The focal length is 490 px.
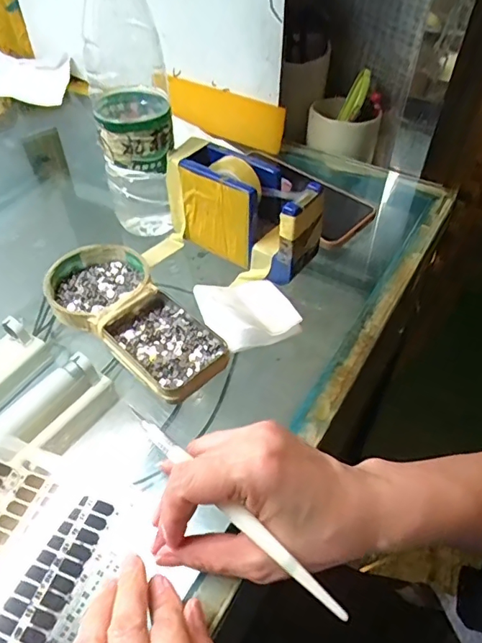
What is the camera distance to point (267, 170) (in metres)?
0.406

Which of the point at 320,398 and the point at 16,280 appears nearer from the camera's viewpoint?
the point at 320,398

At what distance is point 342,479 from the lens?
261mm

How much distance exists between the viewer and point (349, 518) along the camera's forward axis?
0.796ft

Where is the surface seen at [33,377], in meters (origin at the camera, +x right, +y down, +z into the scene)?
(-0.240, 0.065, 0.568)

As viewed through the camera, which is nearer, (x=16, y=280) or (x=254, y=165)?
(x=254, y=165)

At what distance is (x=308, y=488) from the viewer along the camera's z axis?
9.51 inches

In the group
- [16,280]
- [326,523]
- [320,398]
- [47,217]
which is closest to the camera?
[326,523]

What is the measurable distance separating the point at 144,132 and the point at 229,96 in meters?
0.228

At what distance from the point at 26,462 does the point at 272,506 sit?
170mm

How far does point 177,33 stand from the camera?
0.574 metres

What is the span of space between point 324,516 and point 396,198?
0.409 metres

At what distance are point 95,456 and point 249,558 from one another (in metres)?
0.124

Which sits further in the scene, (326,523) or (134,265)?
(134,265)

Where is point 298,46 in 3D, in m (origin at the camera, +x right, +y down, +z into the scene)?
(0.071, -0.341, 0.608)

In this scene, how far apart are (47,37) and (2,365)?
479 mm

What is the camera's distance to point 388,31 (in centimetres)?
56.6

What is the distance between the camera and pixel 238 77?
56.9cm

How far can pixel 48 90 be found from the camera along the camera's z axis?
2.147ft

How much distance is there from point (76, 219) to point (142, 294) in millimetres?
624

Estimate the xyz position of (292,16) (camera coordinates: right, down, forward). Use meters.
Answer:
(0.062, -0.369, 0.595)

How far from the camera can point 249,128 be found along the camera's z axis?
1.940 feet

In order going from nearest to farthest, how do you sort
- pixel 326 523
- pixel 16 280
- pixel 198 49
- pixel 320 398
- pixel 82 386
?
pixel 326 523, pixel 320 398, pixel 82 386, pixel 198 49, pixel 16 280
